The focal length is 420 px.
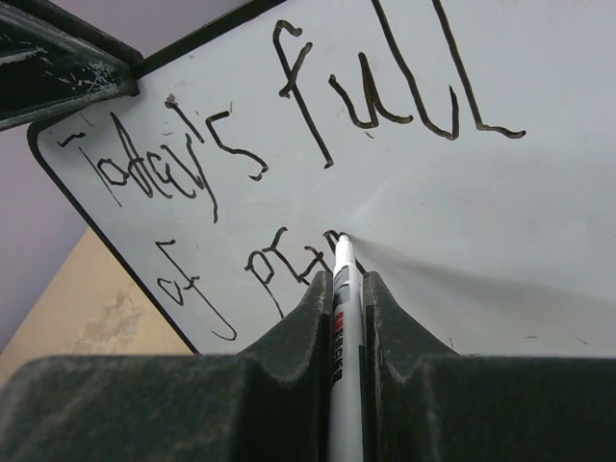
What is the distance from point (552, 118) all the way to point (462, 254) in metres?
0.07

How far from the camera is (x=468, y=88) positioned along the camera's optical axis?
0.14 meters

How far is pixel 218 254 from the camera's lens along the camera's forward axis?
0.25 metres

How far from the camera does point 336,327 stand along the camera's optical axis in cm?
11.7

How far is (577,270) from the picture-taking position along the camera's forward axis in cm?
16.2

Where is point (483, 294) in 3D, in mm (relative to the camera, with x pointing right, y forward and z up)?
(83, 188, -30)

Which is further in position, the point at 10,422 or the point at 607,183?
the point at 607,183

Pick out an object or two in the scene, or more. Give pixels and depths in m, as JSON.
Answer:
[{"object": "whiteboard", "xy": [535, 221], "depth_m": 0.158}]

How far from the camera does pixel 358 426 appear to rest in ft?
0.28

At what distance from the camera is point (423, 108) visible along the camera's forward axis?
15.2cm

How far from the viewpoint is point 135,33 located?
25.29 inches

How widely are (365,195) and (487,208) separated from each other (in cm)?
5.2

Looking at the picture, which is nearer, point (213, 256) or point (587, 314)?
point (587, 314)

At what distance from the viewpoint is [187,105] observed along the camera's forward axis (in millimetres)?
196

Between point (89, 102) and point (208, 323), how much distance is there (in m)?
0.16

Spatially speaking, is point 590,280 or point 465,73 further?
point 590,280

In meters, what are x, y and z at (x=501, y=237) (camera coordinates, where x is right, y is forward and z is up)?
(0.082, 0.168, -0.003)

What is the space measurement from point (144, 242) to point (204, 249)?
0.145 ft
